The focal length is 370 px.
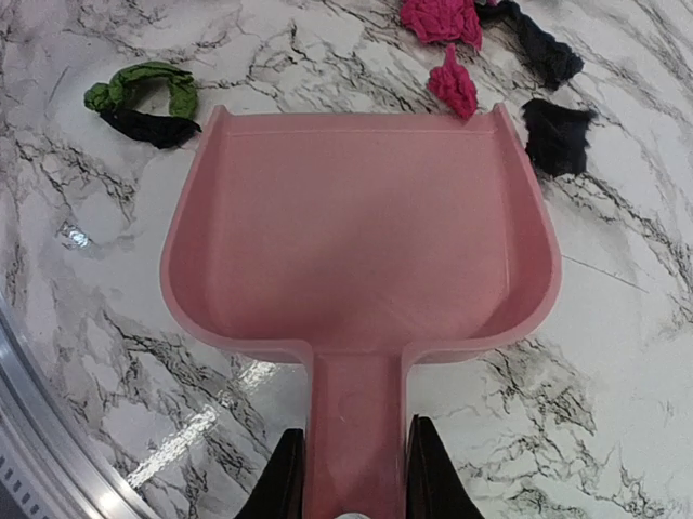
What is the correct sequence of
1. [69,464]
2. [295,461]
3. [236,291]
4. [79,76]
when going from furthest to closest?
[79,76] > [69,464] > [236,291] > [295,461]

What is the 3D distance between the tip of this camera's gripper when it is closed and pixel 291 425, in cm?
8.0

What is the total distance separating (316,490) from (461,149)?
15.0cm

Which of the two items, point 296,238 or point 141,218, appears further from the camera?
point 141,218

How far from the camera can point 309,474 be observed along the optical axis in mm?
84

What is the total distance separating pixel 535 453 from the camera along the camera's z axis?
0.524ft

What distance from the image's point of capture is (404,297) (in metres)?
0.140

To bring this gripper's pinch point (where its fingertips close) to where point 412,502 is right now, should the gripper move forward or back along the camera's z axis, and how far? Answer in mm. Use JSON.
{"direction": "back", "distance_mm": 17}

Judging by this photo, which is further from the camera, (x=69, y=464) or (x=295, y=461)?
(x=69, y=464)

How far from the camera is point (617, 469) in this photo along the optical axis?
6.14 inches

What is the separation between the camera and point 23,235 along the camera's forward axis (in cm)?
17.8

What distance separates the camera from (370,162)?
0.164 meters

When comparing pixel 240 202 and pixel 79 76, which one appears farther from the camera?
pixel 79 76

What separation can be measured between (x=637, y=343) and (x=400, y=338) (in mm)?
153

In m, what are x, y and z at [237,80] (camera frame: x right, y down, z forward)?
(-0.054, -0.095, 0.182)

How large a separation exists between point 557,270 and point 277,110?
0.148 metres

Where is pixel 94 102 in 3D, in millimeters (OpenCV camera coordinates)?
(-135, -86, 165)

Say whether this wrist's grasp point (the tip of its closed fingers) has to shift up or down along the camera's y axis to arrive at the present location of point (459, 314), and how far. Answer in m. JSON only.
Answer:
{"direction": "up", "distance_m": 0.030}

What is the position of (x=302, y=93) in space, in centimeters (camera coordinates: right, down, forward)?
(-1.8, -8.4, 18.0)

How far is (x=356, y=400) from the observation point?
0.095 meters

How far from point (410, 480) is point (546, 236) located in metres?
0.092

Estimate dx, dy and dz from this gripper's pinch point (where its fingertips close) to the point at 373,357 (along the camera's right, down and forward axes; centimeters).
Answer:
(0.9, -2.4, 0.8)

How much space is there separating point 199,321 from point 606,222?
20.7cm

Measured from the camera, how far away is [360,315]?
0.139 m

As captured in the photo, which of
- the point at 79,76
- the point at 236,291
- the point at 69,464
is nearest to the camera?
the point at 236,291

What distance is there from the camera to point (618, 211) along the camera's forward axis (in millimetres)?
170

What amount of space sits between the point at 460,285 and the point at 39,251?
232 mm
